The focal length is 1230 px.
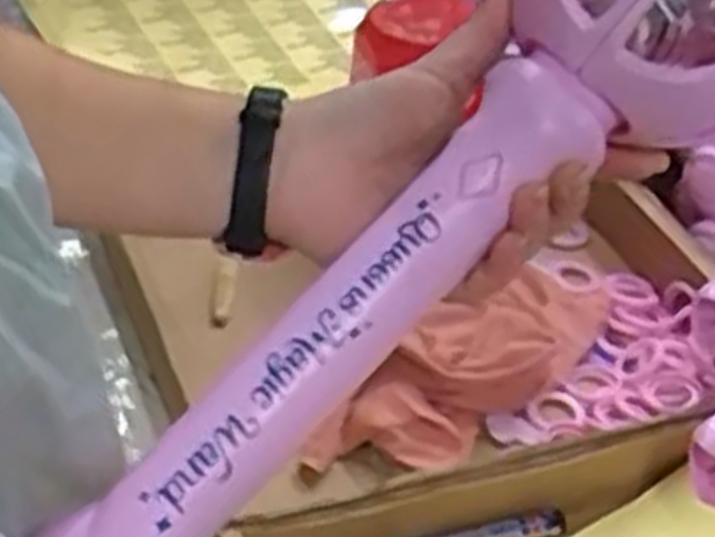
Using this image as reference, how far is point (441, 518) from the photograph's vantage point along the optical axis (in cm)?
68.6

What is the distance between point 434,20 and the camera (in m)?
0.854

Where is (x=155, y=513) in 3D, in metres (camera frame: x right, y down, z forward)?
(-0.067, 0.082, 0.411)

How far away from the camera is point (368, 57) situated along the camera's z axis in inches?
32.75

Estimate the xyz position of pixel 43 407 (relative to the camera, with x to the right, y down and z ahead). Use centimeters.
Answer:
(-9.2, 4.1, 35.7)

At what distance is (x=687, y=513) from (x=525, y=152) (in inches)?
14.00

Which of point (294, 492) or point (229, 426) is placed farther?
point (294, 492)

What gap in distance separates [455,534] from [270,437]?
28.9 cm

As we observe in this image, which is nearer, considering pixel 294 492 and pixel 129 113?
pixel 129 113

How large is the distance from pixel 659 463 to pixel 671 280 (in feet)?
0.583

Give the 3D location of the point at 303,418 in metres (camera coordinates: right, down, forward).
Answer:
(-0.018, 0.051, 0.417)

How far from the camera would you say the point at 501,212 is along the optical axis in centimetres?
43.5

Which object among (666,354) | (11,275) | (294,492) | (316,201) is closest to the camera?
(11,275)

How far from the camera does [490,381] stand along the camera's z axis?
748 millimetres

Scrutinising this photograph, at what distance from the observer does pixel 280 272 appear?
2.589ft

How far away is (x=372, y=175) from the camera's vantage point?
1.493 ft

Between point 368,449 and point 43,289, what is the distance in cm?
42.6

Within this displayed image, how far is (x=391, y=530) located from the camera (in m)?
0.682

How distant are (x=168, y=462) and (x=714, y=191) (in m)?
0.560

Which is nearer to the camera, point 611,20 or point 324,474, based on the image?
point 611,20

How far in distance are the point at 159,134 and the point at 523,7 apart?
143 mm

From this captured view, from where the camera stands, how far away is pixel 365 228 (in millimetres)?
450

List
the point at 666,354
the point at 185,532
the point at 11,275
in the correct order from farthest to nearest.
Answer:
the point at 666,354 → the point at 185,532 → the point at 11,275
